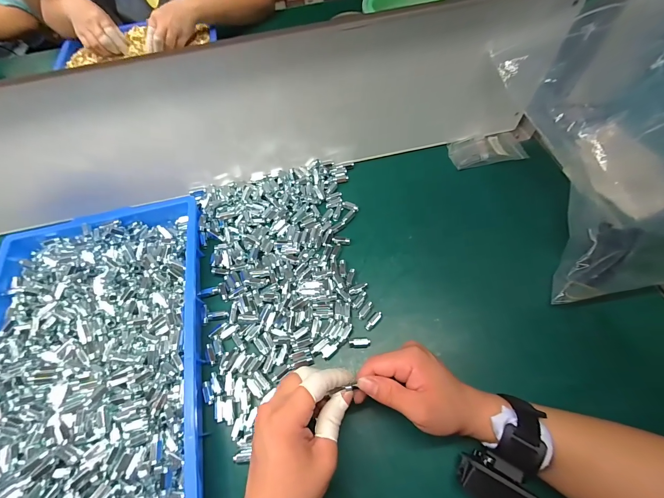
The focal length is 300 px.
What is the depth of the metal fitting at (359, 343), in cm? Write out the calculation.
Edge pixels: (348, 343), (370, 342)
Real size ~ 2.9 cm
Size in the image = sqrt((370 - 348)**2 + (343 - 342)**2) = 22 px
Depth = focal length * real size / size in the image = 300 * 2.9 / 22 = 39.5 cm
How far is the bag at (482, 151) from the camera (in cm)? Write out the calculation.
Edge pixels: (448, 156), (520, 143)
Real size ~ 13.0 cm
Size in the image = sqrt((520 - 448)**2 + (156 - 143)**2) = 73 px
Depth = focal length * real size / size in the image = 300 * 13.0 / 73 = 53.4 cm
